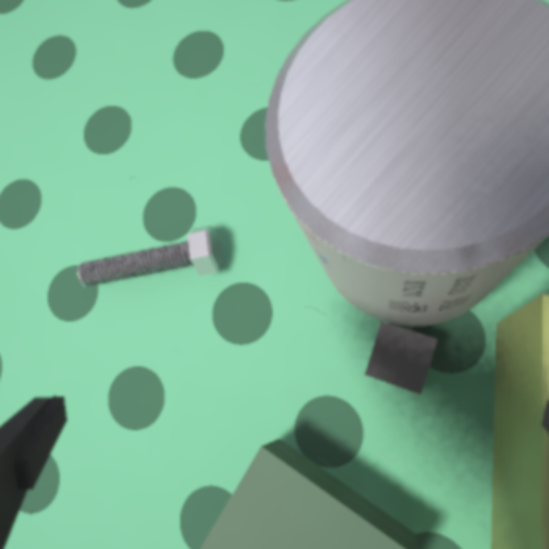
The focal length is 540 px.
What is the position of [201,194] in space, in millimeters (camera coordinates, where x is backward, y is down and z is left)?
(-248, -37, 34)

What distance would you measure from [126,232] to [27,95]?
0.338 ft

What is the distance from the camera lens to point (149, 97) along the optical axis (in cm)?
26.5

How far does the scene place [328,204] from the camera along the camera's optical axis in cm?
11.9

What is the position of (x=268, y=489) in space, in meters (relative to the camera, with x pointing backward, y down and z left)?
(-0.185, 0.072, 0.002)

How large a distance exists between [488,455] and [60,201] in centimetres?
21.8

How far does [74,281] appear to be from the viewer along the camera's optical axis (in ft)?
0.829

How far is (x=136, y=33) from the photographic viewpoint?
27.4cm

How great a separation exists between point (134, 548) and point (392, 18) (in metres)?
0.214

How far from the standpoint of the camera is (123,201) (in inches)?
10.07

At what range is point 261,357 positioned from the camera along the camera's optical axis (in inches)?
8.96

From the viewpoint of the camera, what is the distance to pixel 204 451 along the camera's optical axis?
0.737 feet

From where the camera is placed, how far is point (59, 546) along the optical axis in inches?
9.01

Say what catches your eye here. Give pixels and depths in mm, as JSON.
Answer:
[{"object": "bolt", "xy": [156, 259], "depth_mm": 230}, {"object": "cube", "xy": [401, 357], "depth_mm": 197}, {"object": "can", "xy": [434, 139], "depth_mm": 117}]
